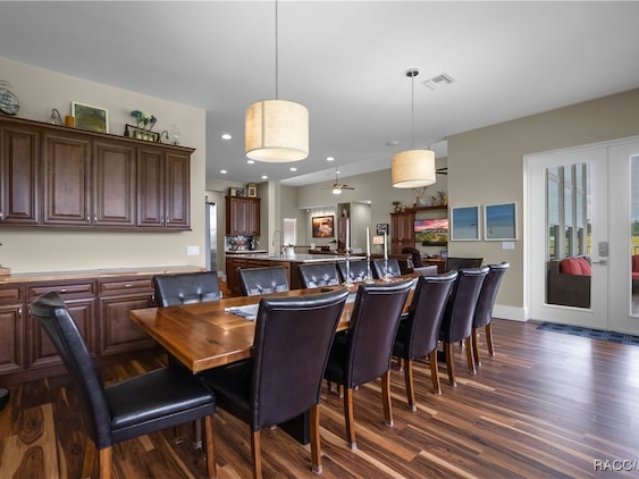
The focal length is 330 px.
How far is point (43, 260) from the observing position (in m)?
3.22

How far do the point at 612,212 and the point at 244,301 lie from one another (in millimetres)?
4569

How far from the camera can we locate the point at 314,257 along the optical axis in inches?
247

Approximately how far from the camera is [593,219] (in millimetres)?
4243

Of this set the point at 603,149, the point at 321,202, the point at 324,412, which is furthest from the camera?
the point at 321,202

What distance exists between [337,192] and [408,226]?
2.13 m

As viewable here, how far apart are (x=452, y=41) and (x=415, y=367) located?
9.69 ft

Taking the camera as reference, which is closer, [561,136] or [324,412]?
[324,412]

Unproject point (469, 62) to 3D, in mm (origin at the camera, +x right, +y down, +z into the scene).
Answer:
(1452, -1715, 3190)

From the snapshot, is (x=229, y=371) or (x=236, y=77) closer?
(x=229, y=371)

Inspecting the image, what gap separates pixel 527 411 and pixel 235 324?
6.87 ft

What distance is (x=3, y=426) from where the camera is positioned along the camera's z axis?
2.08 metres

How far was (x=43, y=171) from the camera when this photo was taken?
2.99 meters

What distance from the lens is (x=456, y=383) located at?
2740 mm

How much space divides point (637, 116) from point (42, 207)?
253 inches

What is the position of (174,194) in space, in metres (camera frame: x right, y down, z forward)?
(-1.70, -0.52, 3.78)

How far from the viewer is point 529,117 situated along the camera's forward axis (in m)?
4.63

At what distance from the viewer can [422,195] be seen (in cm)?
832

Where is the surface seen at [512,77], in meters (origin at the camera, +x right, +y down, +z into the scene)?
(2.05, -1.72, 3.50)

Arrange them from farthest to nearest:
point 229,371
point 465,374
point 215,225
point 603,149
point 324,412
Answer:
point 215,225, point 603,149, point 465,374, point 324,412, point 229,371

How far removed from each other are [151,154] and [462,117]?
13.4 ft

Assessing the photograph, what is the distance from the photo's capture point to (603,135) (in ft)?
13.4

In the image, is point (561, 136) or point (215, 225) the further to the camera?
point (215, 225)
